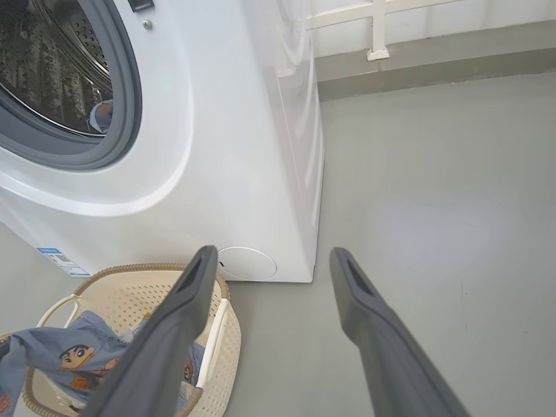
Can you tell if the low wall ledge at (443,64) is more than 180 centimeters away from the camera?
No

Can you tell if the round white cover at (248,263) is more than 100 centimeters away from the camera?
No

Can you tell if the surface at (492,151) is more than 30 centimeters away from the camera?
Yes

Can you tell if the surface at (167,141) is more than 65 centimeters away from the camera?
No

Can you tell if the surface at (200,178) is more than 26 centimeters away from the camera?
Yes

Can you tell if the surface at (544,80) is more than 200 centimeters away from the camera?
No

